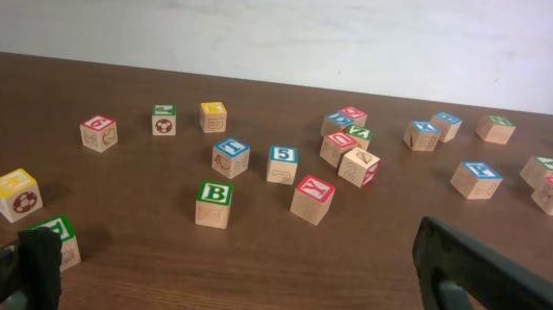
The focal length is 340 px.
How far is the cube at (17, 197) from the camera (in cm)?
31.7
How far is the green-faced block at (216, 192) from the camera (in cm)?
30.8
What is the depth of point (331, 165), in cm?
41.7
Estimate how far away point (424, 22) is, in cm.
54.5
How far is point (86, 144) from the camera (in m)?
0.410
